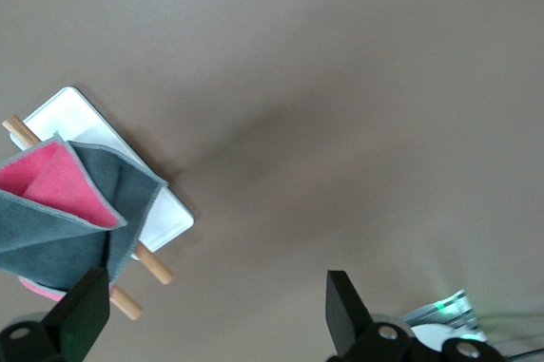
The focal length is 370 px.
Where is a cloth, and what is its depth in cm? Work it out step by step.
Pixel: (63, 209)
Opposite edges: (24, 277), (87, 145)
Apparent size = sqrt((87 - 24)**2 + (277 - 145)**2) = 146 px
Actual size ~ 13.3 cm
Distance from the camera = focal length * actual size / apparent size = 370 * 13.3 / 146 = 33.7 cm
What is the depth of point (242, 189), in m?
0.502
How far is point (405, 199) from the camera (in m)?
0.517
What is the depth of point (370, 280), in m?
0.560
